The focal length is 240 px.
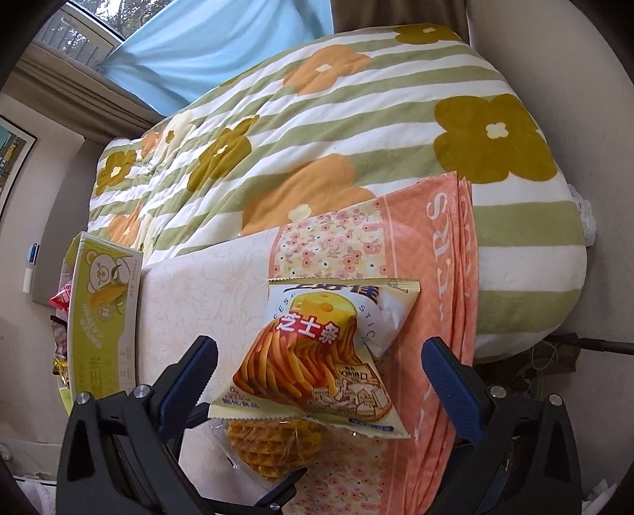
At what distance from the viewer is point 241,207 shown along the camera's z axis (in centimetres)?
48.3

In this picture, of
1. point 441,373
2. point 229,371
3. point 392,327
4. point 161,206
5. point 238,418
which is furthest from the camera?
point 161,206

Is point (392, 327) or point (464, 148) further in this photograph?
point (464, 148)

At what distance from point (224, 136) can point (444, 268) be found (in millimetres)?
726

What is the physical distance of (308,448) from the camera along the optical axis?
15.0 cm

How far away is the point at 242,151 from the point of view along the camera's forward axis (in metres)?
0.55

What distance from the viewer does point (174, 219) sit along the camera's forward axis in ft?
2.00

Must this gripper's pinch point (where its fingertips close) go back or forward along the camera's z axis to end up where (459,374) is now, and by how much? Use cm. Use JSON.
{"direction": "back", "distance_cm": 5.4}

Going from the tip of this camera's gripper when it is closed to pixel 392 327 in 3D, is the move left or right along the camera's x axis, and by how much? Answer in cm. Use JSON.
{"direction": "right", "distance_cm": 4.6}

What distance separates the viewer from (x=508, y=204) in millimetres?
276

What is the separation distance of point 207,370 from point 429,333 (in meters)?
0.13

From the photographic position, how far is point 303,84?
54.3 centimetres

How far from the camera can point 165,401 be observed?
2.42 inches

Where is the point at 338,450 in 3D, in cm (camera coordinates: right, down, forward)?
(1.7, 14.0, 15.2)

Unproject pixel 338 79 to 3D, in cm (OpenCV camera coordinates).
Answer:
(5.6, -50.6, 49.9)

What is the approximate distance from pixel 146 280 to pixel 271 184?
304mm

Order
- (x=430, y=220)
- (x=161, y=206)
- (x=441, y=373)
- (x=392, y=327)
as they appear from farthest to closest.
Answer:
(x=161, y=206) → (x=430, y=220) → (x=392, y=327) → (x=441, y=373)

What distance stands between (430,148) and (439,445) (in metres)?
0.42

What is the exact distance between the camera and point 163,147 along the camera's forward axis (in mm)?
779

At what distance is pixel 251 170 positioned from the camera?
1.649 ft

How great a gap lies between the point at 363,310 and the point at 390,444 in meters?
0.11

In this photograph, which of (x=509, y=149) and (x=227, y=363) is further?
(x=509, y=149)

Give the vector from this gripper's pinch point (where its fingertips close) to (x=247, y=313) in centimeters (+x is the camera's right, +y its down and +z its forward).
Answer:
(-6.6, 0.4, 8.8)

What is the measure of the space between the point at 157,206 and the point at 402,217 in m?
0.81

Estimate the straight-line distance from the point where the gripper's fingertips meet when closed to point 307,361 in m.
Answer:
0.02

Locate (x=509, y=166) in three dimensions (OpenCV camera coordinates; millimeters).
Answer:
(316, -169, 279)

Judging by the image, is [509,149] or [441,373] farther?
[509,149]
